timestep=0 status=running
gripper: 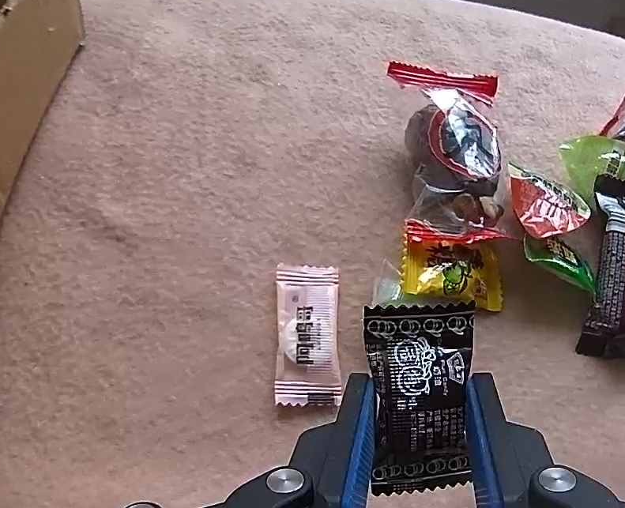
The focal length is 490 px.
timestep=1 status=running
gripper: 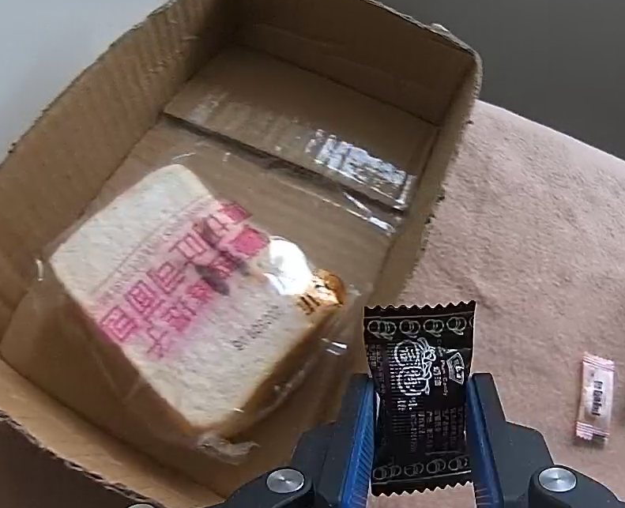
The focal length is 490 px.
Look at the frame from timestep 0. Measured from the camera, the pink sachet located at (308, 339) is 16.0cm away.
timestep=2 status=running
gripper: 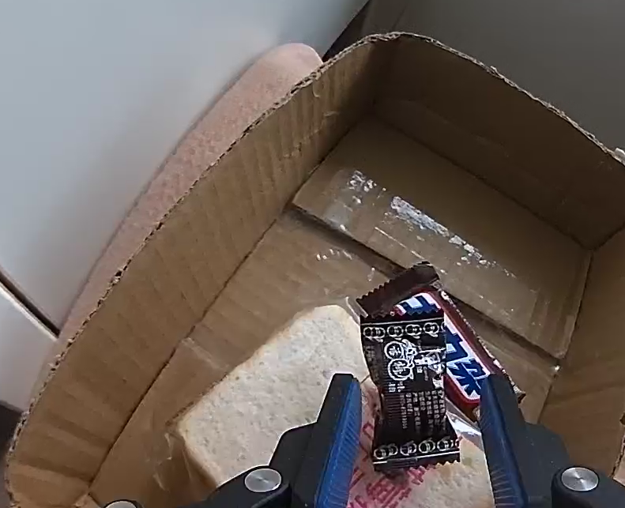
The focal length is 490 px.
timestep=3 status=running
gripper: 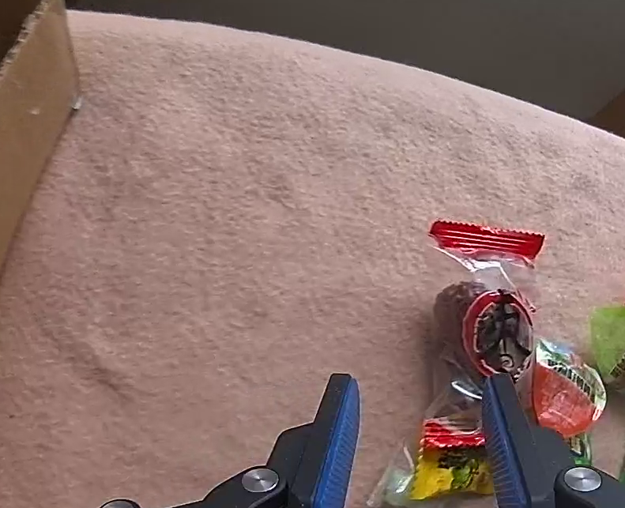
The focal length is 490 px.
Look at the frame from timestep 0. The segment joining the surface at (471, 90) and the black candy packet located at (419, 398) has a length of 13.9cm.
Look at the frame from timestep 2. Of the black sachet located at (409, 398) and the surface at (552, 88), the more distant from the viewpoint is the surface at (552, 88).
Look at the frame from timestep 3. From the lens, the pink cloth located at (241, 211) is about 18.1cm away.
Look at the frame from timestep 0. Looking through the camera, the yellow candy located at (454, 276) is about 16.5cm away.
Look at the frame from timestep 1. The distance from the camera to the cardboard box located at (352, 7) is 25.6cm.
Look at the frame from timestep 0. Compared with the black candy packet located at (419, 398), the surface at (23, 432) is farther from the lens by 2.7cm.
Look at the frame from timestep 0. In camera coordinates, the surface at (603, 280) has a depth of 17.2cm.
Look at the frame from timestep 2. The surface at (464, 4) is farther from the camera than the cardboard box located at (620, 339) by 42.6cm.
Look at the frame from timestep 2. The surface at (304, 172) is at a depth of 23.3cm.
